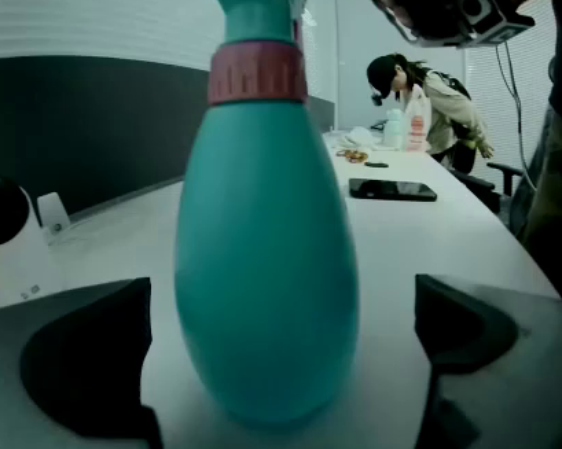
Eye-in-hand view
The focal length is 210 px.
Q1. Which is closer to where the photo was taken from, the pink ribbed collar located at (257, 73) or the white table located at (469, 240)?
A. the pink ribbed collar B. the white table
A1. A

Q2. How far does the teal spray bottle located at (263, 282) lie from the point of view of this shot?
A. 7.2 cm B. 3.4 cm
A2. A

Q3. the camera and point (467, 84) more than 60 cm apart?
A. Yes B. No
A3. A

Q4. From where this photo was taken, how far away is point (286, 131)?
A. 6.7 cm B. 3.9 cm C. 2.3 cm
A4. A

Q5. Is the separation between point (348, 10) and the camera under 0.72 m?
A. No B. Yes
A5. A

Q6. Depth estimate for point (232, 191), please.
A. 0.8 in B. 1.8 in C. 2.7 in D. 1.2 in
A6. C

